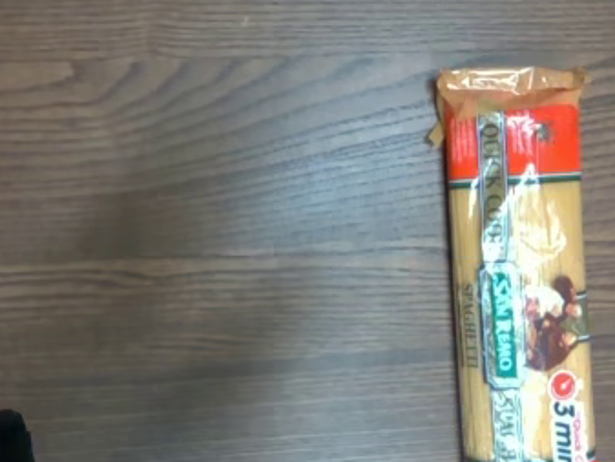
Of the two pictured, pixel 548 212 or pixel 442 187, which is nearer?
pixel 548 212

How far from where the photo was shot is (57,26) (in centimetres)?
37.2

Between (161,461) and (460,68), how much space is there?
32.2cm

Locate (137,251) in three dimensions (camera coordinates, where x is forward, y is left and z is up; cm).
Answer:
(37.9, 10.6, -1.3)

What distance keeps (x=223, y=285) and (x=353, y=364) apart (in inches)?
3.90

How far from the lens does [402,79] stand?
387 mm

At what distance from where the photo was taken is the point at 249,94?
0.38 metres

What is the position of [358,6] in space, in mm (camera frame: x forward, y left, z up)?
(384, -34, 146)

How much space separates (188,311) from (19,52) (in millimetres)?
191

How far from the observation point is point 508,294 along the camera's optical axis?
360mm

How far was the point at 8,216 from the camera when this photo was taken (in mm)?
373

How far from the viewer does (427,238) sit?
0.39 meters

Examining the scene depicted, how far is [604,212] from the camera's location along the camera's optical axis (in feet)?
1.31

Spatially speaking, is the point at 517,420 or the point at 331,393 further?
the point at 331,393

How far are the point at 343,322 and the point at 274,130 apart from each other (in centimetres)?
13.2

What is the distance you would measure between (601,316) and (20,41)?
0.42 m

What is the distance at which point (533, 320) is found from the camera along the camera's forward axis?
361mm

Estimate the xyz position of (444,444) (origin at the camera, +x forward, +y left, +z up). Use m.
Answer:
(0.395, -0.093, -0.145)

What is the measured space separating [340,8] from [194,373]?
253 millimetres

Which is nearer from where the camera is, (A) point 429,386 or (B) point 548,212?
(B) point 548,212

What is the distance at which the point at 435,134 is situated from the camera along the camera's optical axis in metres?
0.39
